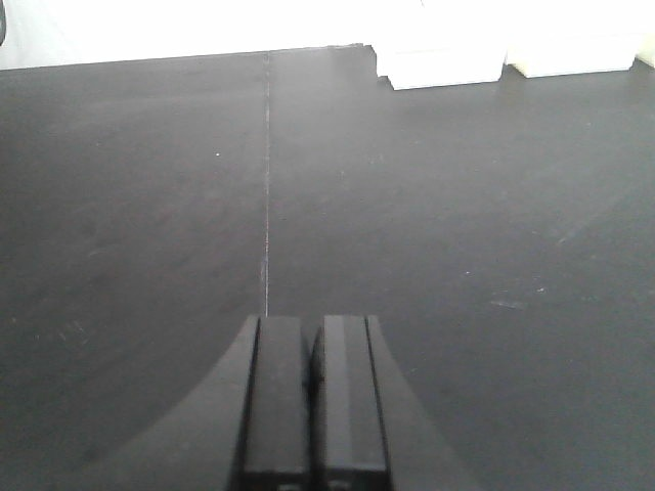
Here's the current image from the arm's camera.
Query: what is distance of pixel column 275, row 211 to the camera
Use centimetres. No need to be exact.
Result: 41 centimetres
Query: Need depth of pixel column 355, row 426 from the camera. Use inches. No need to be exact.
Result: 3 inches
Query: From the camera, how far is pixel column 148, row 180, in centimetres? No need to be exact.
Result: 46 centimetres
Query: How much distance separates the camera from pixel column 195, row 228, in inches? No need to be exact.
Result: 15 inches
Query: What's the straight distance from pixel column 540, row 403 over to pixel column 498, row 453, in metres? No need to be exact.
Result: 0.04 metres
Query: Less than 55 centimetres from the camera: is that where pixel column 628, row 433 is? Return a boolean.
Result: True
